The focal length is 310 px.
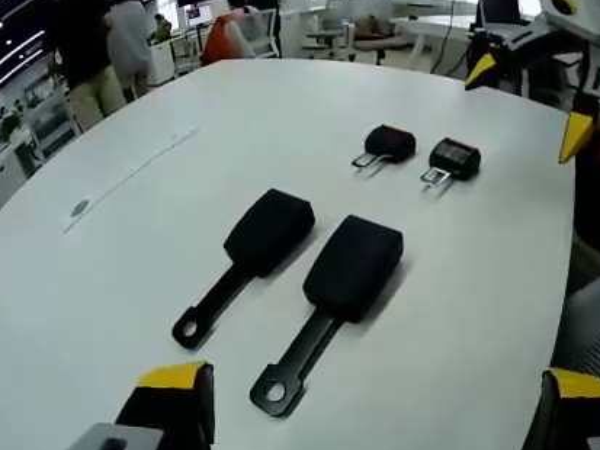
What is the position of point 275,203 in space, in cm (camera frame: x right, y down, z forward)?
(-2.2, -1.8, 26.9)

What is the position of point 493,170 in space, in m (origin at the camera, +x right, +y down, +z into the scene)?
(0.221, -0.065, 0.302)

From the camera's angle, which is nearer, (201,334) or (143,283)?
(201,334)

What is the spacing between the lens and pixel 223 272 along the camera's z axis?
0.258 meters

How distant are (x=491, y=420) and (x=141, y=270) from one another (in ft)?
1.014

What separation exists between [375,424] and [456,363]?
0.216 feet

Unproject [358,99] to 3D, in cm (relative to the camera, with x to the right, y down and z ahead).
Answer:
(9.3, -21.8, 49.5)

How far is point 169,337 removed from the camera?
0.705 ft

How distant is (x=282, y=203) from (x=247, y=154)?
0.154m

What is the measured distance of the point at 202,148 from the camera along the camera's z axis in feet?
1.413

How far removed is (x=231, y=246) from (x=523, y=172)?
334mm

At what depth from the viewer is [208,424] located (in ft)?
0.262

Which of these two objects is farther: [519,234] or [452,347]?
[519,234]

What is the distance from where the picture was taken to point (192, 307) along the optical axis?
0.229 metres

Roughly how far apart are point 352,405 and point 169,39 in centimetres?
464.1

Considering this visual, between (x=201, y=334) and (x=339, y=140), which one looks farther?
(x=339, y=140)

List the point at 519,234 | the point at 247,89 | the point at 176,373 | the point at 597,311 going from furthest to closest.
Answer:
1. the point at 247,89
2. the point at 519,234
3. the point at 597,311
4. the point at 176,373

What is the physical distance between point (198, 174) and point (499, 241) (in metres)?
0.347

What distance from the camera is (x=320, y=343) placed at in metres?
0.195

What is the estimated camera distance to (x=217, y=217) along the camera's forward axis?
0.308 meters

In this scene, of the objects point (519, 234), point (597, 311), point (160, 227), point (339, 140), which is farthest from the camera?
point (339, 140)

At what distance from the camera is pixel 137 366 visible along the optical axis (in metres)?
0.196

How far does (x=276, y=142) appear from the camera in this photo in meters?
0.405
